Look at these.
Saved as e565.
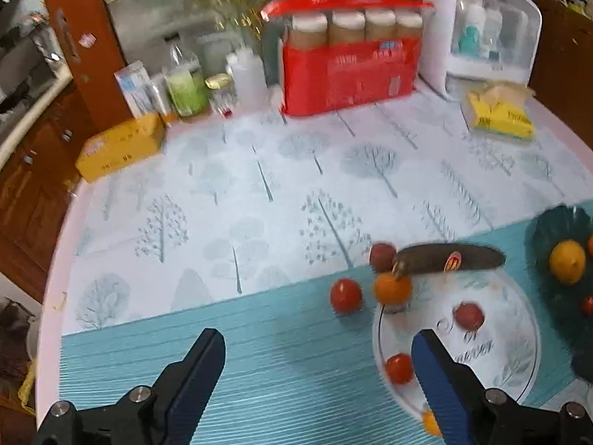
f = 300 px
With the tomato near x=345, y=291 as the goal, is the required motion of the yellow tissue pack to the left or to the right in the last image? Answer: Right.
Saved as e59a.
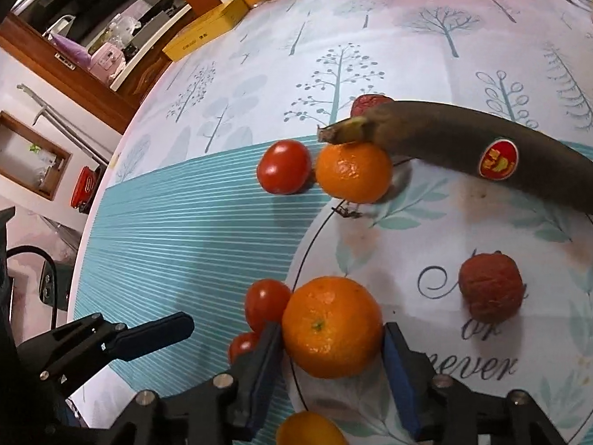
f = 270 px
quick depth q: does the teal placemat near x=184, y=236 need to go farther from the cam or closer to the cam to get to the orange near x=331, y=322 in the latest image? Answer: Closer.
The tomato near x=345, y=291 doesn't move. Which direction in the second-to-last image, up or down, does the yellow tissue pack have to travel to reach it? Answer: Down.
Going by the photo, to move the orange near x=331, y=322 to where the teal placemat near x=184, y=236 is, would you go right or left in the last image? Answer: Left.
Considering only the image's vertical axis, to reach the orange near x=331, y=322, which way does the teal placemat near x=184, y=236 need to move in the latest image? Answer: Down.
